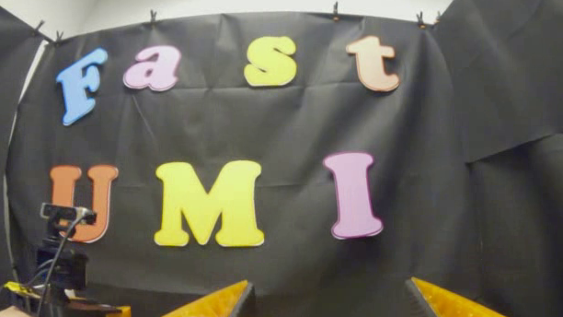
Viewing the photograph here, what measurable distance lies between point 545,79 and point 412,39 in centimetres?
65.1

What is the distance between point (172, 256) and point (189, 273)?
0.077 meters

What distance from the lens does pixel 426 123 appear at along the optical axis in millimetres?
941

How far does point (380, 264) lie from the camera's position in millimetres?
841

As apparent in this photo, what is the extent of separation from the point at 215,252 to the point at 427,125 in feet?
2.796

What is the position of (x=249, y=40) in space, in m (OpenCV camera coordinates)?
(-0.134, -0.510, 1.043)

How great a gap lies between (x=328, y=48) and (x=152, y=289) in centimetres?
114.7

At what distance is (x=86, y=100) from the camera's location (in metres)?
0.902

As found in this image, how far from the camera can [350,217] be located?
0.868 m

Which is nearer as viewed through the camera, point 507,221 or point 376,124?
point 507,221

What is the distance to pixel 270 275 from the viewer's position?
82.9 cm

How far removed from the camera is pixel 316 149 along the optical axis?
92.7cm

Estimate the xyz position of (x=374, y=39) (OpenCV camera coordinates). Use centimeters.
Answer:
(35.6, -54.7, 104.8)

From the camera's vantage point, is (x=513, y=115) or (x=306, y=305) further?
(x=306, y=305)

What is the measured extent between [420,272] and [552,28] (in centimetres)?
93.3

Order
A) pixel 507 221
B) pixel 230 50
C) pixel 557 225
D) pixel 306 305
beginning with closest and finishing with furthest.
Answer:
pixel 557 225, pixel 507 221, pixel 306 305, pixel 230 50

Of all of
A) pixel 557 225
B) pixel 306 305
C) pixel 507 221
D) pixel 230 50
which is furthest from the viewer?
pixel 230 50

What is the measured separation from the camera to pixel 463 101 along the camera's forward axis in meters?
0.891

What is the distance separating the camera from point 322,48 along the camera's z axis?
1.058 m

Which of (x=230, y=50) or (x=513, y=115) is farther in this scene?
(x=230, y=50)

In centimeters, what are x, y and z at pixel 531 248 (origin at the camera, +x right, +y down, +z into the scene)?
(64.8, 26.8, 53.3)

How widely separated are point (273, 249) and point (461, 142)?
30.05 inches

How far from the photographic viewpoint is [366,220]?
86.2 cm
